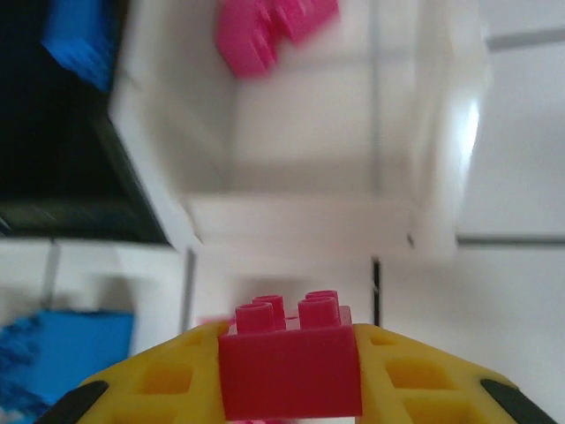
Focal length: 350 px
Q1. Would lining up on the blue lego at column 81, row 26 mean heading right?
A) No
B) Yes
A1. A

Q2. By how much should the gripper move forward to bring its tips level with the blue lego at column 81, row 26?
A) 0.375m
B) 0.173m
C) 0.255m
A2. B

